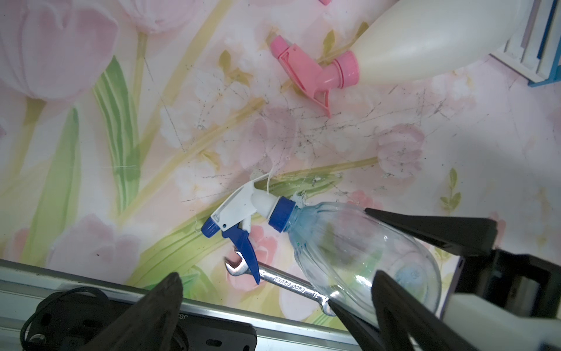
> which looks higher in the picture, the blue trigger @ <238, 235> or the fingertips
In the picture, the blue trigger @ <238, 235> appears higher than the fingertips.
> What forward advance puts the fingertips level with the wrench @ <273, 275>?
The approach-axis offset between the TCP and the wrench @ <273, 275> is 8.2 centimeters.
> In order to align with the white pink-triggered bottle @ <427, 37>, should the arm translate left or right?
To bring the tool in line with the white pink-triggered bottle @ <427, 37>, nudge it right.
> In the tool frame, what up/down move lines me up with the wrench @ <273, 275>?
For the arm to point straight at the wrench @ <273, 275>, its up/down shift in the gripper's frame is 10.6 centimeters down.
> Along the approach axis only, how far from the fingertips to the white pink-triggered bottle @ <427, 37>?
The fingertips would come level with the white pink-triggered bottle @ <427, 37> after a forward move of 13.5 centimeters.
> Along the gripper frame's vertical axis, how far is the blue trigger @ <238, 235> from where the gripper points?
The up/down move of the end effector in its own frame that lines it up with the blue trigger @ <238, 235> is 5.0 centimeters down.
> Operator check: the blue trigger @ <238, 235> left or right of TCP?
Compared with the jaws, the blue trigger @ <238, 235> is off to the left.
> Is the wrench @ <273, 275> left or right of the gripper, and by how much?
To be in line with the wrench @ <273, 275>, the fingertips should slide 0.4 centimeters to the left.
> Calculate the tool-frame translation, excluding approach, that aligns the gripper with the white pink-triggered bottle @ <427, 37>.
In the gripper frame, pointing the fingers straight at the white pink-triggered bottle @ <427, 37> calls for a shift of 12.9 centimeters to the right and 10.8 centimeters up.
